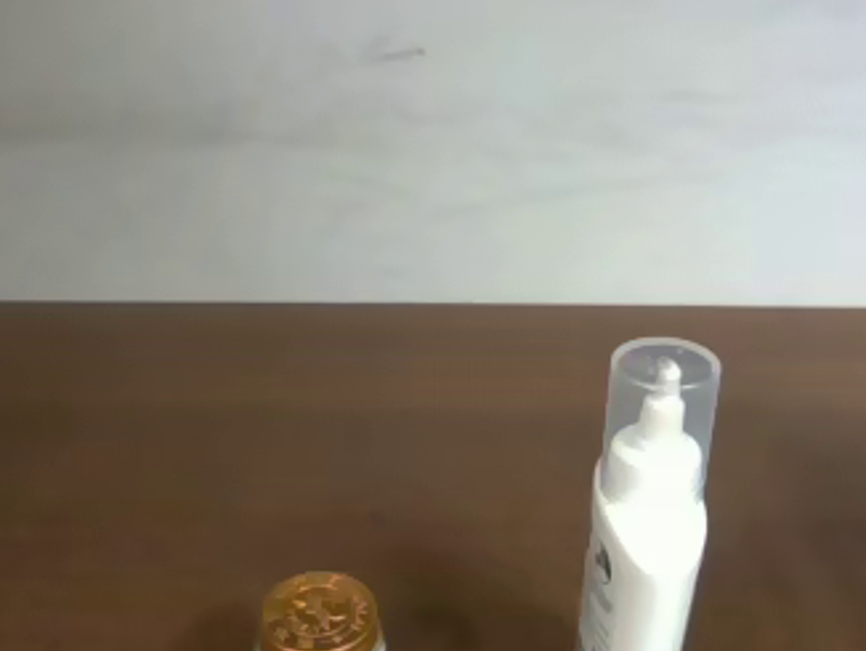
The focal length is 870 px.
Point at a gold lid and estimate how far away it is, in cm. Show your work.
Position in the image: (320, 628)
Endpoints: (261, 624), (378, 624)
Apparent size = 378 - 261 = 117 px
Physical size ≈ 3.8 cm
Distance = focal length × physical size / apparent size = 870 × 3.8 / 117 = 28.3 cm
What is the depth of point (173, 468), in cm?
44.9
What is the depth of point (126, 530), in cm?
40.4
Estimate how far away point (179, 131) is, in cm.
58.1
